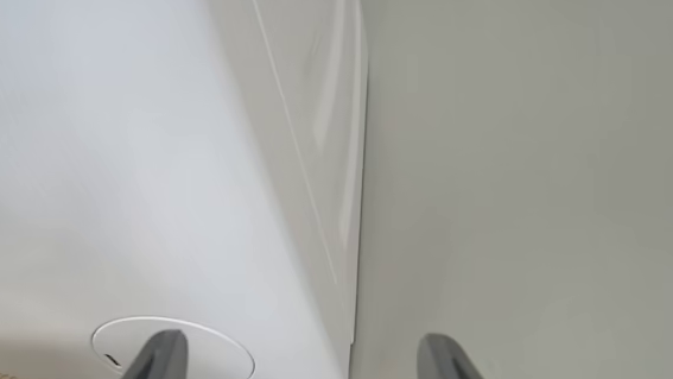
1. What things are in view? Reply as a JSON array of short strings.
["white glossy panel", "round outlined cover", "plain grey surface", "two dark grey gripper fingertips"]
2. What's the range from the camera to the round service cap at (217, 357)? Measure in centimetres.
around 36.0 cm
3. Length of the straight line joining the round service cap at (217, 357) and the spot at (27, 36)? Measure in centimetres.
around 23.3 cm
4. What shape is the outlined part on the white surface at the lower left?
It is round, appearing as an oval from this angle.
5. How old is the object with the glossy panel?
The photo doesn't show how old it is, so I can't tell.
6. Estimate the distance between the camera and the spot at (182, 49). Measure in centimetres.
around 19.5 cm
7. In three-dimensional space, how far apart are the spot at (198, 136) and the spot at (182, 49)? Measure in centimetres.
around 3.8 cm
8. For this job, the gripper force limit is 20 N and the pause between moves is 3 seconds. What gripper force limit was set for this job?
The gripper force limit is 20 N.
